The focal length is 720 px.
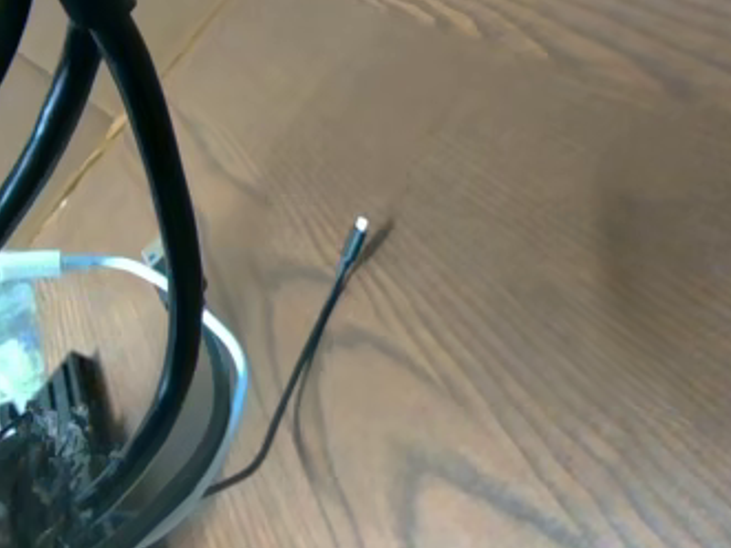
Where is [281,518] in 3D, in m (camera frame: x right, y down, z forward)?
(-0.043, 0.126, 0.382)

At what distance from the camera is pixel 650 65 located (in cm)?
35.5

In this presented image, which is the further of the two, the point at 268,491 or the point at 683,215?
the point at 268,491

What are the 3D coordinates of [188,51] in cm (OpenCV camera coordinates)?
(-21.7, -27.4, 88.0)

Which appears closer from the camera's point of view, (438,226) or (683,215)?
(683,215)

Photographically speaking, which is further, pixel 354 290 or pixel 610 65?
pixel 354 290

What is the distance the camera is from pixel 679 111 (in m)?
0.33

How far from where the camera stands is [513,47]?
0.44 m

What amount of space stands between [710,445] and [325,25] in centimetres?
51.3

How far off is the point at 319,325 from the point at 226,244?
0.538 ft

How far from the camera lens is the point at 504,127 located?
16.14 inches

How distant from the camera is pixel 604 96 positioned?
0.37 meters

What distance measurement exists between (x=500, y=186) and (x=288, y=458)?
0.19 m

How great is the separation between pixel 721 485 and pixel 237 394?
29.3cm

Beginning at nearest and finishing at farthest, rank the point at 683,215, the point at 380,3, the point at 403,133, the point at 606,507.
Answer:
the point at 606,507
the point at 683,215
the point at 403,133
the point at 380,3

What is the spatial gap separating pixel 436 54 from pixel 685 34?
18.9 cm

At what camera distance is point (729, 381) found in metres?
0.26

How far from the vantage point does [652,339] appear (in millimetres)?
286

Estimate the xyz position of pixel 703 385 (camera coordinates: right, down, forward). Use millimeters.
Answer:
(126, 41, 263)

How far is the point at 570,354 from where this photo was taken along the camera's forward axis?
30.9 centimetres

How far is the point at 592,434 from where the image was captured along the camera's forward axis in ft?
0.93

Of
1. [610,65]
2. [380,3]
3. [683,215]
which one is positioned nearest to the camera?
[683,215]

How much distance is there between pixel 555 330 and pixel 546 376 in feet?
0.07
